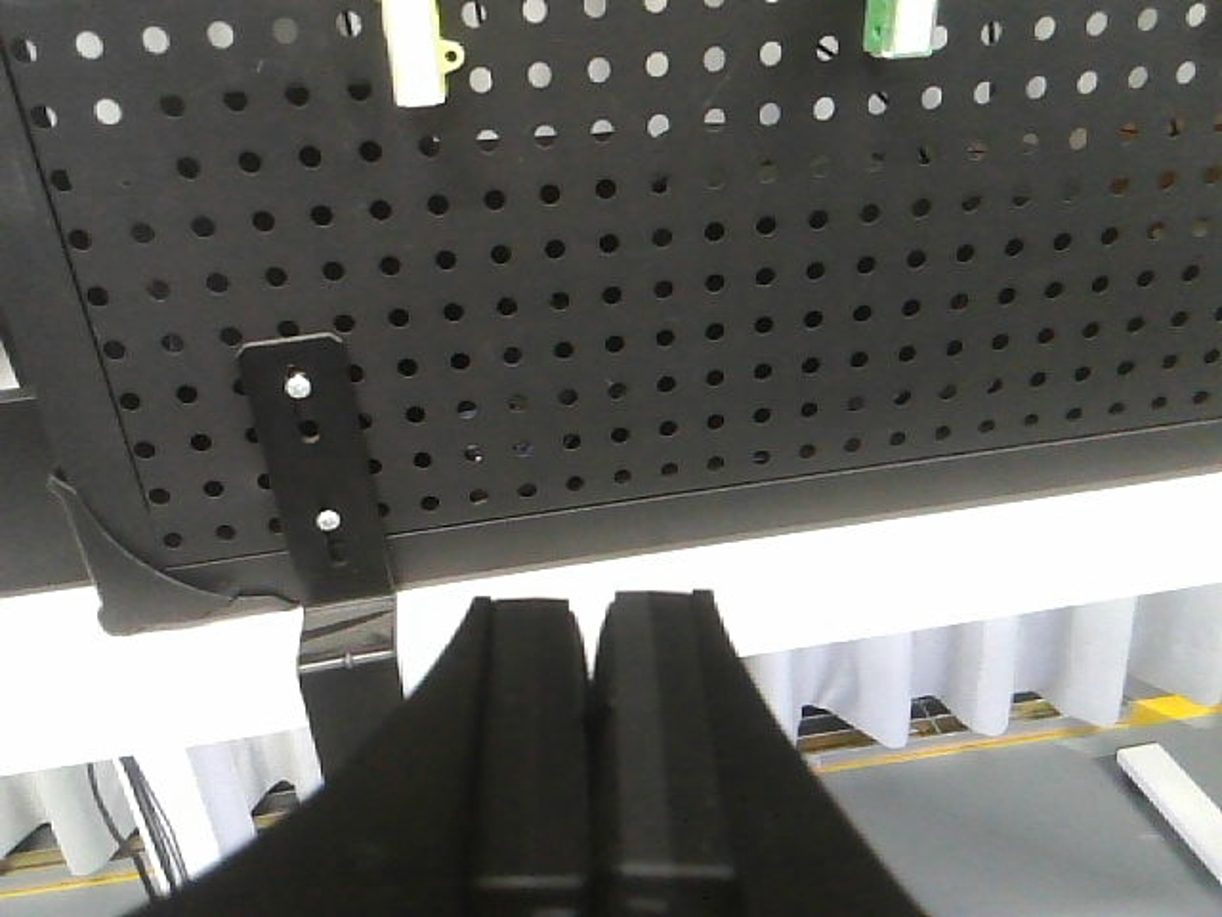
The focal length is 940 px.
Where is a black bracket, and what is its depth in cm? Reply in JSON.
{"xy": [319, 478], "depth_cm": 29.5}
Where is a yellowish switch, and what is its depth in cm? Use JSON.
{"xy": [415, 48], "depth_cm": 23.1}
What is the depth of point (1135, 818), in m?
1.21
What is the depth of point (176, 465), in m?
0.29
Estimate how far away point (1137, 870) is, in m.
1.15
